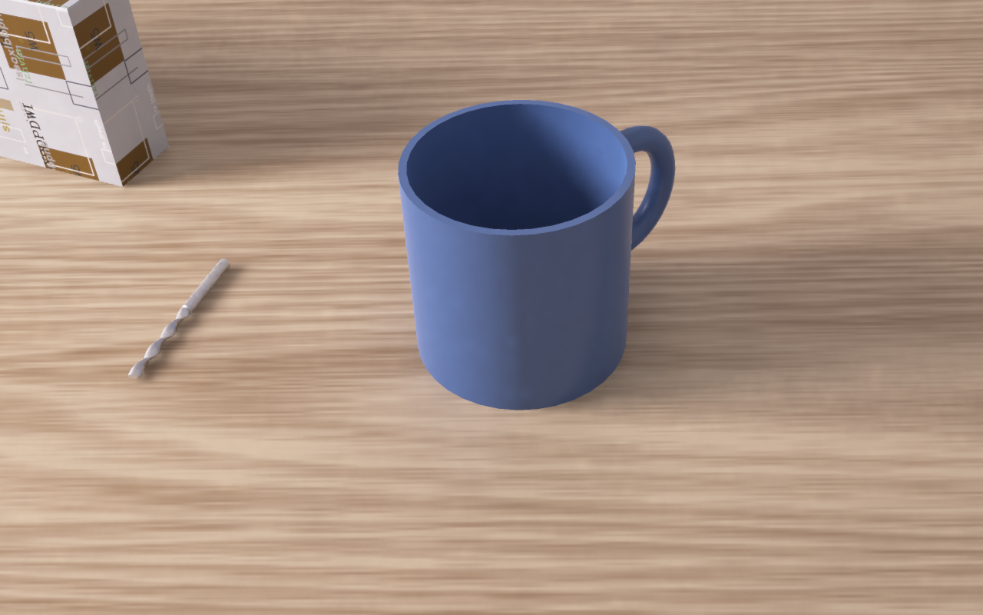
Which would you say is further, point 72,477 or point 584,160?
point 584,160

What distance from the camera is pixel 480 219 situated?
0.462 m

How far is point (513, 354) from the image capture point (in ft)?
1.329

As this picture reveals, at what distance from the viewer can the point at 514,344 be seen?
401 millimetres

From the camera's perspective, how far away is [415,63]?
623 millimetres

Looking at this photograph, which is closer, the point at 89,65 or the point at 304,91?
the point at 89,65

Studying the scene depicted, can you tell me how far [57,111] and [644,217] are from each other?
0.280 meters

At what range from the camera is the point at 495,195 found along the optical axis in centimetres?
45.7

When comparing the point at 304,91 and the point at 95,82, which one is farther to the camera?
the point at 304,91

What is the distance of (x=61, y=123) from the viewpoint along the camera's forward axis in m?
0.532

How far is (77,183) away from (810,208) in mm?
348

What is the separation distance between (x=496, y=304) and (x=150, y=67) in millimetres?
337

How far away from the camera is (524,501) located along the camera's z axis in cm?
39.1

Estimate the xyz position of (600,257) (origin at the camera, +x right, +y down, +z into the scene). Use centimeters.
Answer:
(3.8, -1.7, 38.9)

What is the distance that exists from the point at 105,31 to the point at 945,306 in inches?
15.03

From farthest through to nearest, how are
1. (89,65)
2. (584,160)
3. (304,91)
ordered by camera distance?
(304,91) → (89,65) → (584,160)

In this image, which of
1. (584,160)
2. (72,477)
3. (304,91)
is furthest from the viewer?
(304,91)

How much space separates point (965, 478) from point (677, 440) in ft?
0.326

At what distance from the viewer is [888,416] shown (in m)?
0.414

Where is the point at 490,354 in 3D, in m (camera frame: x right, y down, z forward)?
(0.000, 0.017, 0.407)

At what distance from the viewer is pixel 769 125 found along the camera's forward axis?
0.562 meters

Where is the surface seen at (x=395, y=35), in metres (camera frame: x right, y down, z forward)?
(-0.055, -0.156, 0.648)

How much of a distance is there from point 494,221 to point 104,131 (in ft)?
0.643
